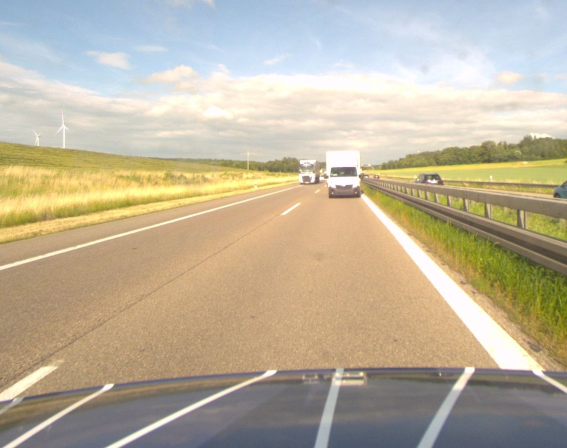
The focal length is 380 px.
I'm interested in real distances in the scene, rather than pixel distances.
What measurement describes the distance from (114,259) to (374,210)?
1091 cm

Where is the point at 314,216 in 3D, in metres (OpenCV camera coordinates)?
(1.37, -0.32, 15.12)

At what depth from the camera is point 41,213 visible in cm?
1772

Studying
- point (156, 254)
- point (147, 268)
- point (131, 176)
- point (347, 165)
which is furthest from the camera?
point (131, 176)

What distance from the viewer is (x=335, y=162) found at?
2478 cm

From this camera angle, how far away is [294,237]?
10.4 meters

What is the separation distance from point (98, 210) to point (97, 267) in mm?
14163

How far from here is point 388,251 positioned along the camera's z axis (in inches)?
314

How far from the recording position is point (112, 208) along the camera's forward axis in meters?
22.1

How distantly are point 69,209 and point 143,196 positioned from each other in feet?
22.5

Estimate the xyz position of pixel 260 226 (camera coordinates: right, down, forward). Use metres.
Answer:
(-0.60, 0.04, 12.79)

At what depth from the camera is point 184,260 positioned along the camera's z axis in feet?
27.1

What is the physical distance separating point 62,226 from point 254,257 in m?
11.3

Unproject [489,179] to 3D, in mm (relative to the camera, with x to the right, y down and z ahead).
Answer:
(25308, -5287, 43378)

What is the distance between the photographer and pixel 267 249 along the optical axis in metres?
9.02

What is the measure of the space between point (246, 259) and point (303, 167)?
55377mm

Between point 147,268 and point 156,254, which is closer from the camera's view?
point 147,268

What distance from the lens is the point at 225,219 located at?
15.6 meters

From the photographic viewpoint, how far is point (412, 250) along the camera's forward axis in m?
8.00

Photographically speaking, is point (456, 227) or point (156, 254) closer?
point (456, 227)

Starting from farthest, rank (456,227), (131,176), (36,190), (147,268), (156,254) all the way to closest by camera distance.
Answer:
(131,176), (36,190), (156,254), (147,268), (456,227)

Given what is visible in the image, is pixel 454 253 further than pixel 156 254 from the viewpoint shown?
No

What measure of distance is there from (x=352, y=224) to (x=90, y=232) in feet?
29.1
